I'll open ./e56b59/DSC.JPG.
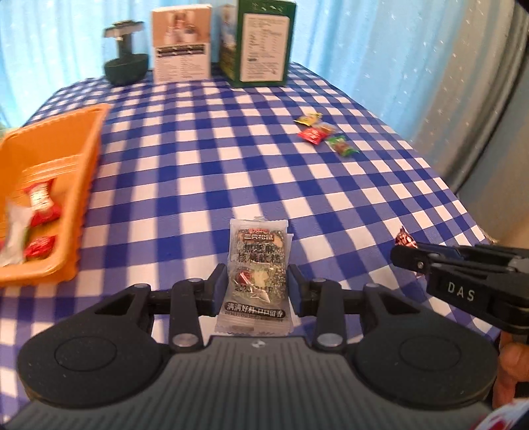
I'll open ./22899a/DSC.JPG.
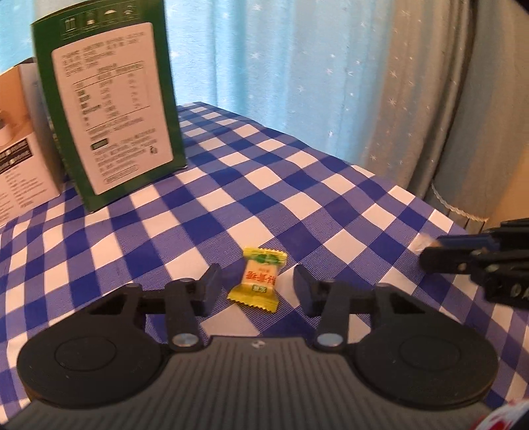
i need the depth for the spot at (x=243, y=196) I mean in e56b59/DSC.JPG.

The distance between the camera and the spot at (x=243, y=196) comes out to 277 millimeters.

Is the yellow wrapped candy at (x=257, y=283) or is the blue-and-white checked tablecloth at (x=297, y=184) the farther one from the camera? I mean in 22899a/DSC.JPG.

Comparing the yellow wrapped candy at (x=257, y=283) with the blue-and-white checked tablecloth at (x=297, y=184), the object at greater depth is the blue-and-white checked tablecloth.

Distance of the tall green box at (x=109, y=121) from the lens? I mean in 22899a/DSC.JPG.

In camera coordinates, the tall green box at (x=109, y=121) has a depth of 188 millimeters.

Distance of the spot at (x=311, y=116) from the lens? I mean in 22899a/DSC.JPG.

The range from the camera to the spot at (x=311, y=116) is 664 millimeters.

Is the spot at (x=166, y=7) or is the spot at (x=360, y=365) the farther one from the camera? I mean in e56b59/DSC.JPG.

Comparing how far the spot at (x=166, y=7) and the spot at (x=360, y=365) are from the camera, the farther is the spot at (x=166, y=7).

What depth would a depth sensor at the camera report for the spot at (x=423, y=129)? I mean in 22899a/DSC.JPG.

From the lens, the spot at (x=423, y=129) is about 795 millimeters away.

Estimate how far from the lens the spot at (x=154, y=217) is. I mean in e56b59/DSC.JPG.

The z-distance from the camera to the spot at (x=154, y=217) is 245 millimeters.

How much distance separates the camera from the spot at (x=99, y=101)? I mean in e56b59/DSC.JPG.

The spot at (x=99, y=101) is at a depth of 430 millimeters.

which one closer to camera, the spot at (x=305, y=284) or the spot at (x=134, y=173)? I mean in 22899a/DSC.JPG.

Of the spot at (x=305, y=284) and the spot at (x=134, y=173), the camera is closer to the spot at (x=305, y=284).

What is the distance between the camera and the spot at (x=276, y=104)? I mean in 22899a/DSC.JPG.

The picture puts the spot at (x=276, y=104) at a depth of 620 millimeters.

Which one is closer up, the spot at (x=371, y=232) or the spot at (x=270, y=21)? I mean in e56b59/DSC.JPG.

Of the spot at (x=371, y=232) and the spot at (x=270, y=21), the shallower in depth is the spot at (x=371, y=232).

